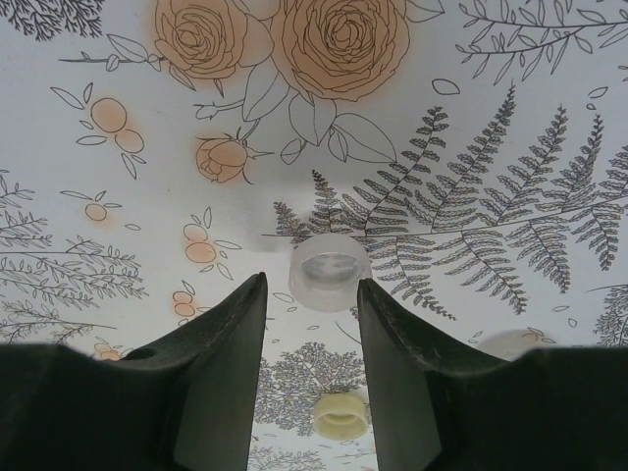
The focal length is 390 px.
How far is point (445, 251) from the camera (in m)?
0.155
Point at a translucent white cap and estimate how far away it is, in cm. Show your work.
Pixel: (330, 264)
Edge pixels: (289, 272), (371, 272)
Apparent size = 371 - 289 = 82 px
Physical size ≈ 3.3 cm
Depth = focal length * physical size / apparent size = 390 * 3.3 / 82 = 15.7 cm
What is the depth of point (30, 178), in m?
0.143
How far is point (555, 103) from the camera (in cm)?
12.0
